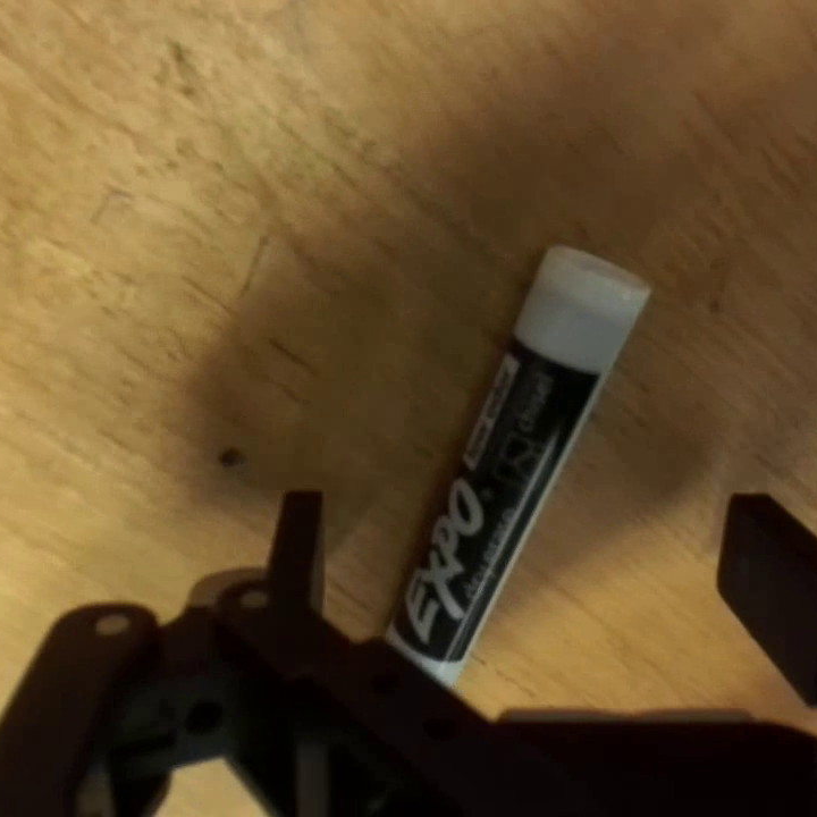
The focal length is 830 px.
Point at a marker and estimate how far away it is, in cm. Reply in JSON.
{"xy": [587, 298], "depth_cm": 12.7}
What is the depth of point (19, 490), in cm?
16.0
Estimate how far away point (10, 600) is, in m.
0.171
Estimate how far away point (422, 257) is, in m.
0.142
